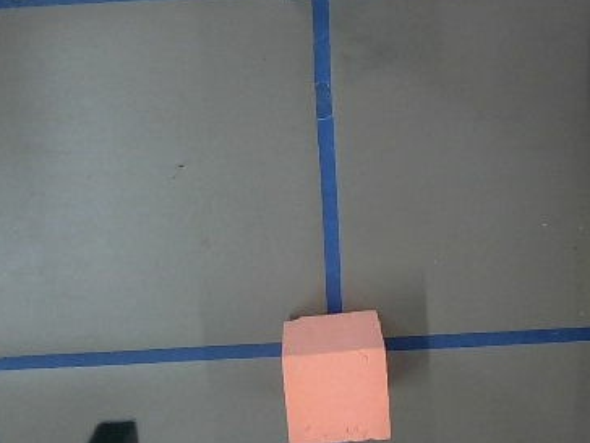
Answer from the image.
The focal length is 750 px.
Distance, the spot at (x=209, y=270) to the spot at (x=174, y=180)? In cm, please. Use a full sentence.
Measured point to point, the spot at (x=209, y=270) and the spot at (x=174, y=180) are 6.4 centimeters apart.

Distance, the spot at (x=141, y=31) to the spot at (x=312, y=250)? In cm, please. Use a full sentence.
Measured point to point, the spot at (x=141, y=31) and the spot at (x=312, y=250) are 17.5 centimeters apart.

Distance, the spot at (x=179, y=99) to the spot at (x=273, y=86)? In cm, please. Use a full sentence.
Measured point to point, the spot at (x=179, y=99) and the spot at (x=273, y=86) are 5.9 centimeters apart.

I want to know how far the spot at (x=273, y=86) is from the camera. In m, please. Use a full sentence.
From where the picture was taken, the spot at (x=273, y=86) is about 0.462 meters away.

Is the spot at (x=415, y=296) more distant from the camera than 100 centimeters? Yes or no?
no

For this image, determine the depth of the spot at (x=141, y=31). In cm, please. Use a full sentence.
The estimated depth of the spot at (x=141, y=31) from the camera is 45.5 centimeters.

